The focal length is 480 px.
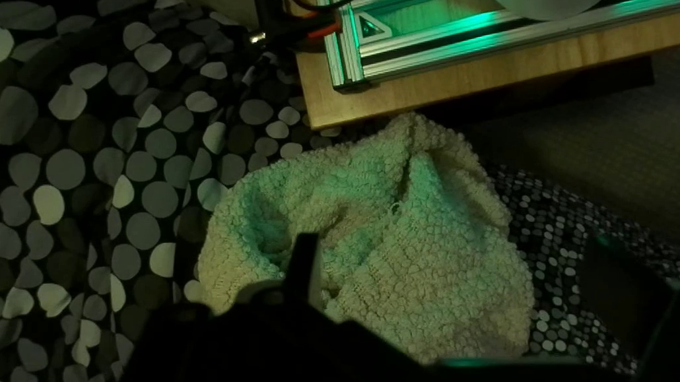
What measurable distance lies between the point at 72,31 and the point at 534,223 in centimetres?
74.6

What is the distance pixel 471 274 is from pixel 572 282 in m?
0.183

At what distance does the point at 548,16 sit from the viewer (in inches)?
20.35

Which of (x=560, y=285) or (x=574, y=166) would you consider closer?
(x=560, y=285)

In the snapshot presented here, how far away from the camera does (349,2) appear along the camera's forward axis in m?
0.550

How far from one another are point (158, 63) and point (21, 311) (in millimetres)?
413

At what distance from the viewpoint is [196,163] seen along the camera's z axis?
0.658 metres

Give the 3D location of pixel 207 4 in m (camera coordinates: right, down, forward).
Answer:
(-0.217, -0.308, 0.812)

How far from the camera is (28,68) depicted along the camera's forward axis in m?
0.732

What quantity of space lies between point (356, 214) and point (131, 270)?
29.8 centimetres

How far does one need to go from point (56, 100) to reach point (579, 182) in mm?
1124

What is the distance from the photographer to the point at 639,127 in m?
1.157

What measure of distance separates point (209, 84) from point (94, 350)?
1.333ft

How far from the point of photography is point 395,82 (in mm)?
592

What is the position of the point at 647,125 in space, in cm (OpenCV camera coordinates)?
(74.5, -16.0, 115.2)

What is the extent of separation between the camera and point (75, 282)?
691 millimetres

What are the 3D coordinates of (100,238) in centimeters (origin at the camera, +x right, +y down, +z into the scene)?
(-32.5, 6.5, 66.7)

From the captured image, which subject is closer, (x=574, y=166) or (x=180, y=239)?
(x=180, y=239)

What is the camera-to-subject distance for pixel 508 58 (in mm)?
562

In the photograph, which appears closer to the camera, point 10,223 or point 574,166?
point 10,223

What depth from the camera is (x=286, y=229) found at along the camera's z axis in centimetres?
57.6
